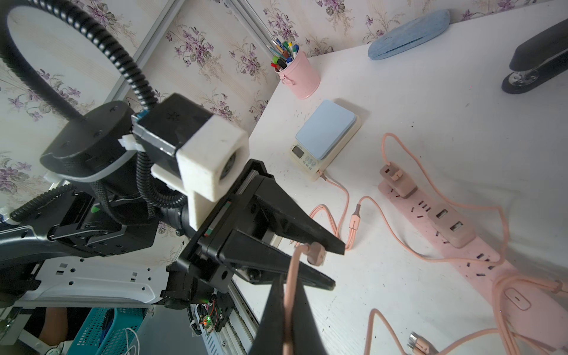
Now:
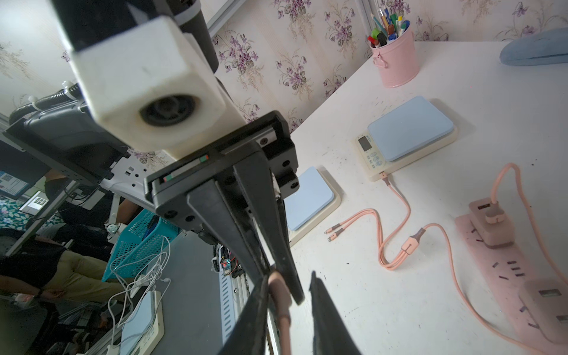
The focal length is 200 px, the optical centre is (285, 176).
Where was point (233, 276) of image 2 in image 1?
[218, 330]
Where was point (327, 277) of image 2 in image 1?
hidden
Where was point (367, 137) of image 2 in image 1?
[298, 146]
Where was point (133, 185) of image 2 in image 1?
[70, 283]
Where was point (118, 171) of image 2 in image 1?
[46, 274]
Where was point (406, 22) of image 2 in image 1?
[296, 46]
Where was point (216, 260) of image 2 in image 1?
[194, 323]
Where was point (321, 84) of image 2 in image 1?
[247, 112]
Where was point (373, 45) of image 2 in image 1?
[277, 70]
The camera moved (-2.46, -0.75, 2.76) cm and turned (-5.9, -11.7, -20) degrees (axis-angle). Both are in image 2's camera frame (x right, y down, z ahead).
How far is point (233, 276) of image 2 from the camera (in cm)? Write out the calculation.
Match in image 1: (218, 330)
Lens distortion: small, but non-square pixels can throw off triangulation
Depth ~ 50.6 cm
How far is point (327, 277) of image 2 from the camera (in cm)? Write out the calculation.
Match in image 1: hidden, so can't triangulate
Depth ~ 37.3 cm
